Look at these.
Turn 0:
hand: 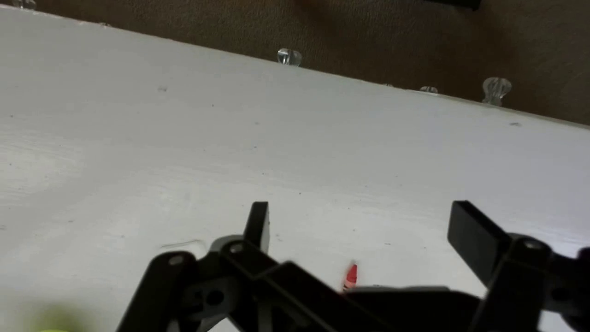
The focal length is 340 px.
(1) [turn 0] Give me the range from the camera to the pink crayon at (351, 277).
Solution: 0.270 m
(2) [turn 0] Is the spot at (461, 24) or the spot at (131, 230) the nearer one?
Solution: the spot at (131, 230)
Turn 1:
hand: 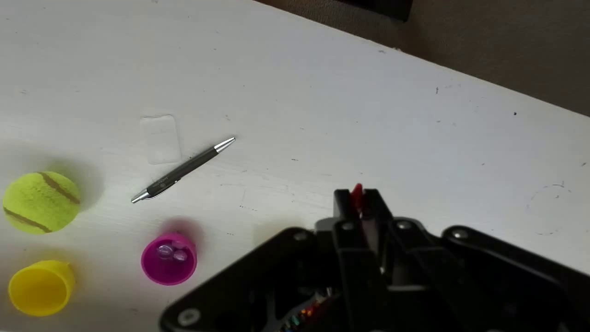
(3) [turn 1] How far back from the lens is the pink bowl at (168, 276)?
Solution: 0.391 m
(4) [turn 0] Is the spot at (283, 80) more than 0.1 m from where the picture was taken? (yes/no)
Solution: yes
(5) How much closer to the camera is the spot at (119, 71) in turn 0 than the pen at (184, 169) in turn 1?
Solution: 0.158 m
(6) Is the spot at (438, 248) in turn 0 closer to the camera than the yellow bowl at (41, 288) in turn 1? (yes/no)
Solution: yes
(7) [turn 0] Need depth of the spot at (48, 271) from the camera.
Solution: 0.263 m
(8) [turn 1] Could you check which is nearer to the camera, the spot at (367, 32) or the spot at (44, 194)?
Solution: the spot at (44, 194)
